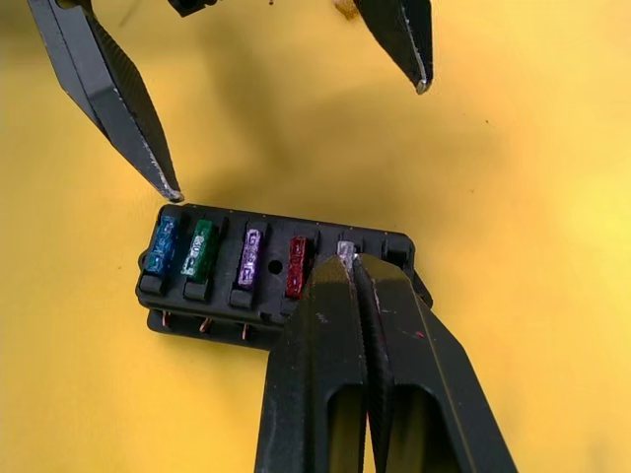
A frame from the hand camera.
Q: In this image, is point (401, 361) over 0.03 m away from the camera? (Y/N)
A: Y.
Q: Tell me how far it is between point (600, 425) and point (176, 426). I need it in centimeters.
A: approx 14.6 cm
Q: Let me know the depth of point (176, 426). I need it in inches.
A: Close to 5.3 in.
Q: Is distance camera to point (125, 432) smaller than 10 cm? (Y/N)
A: N.
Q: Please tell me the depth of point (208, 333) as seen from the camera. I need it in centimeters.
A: 13.9 cm from the camera.
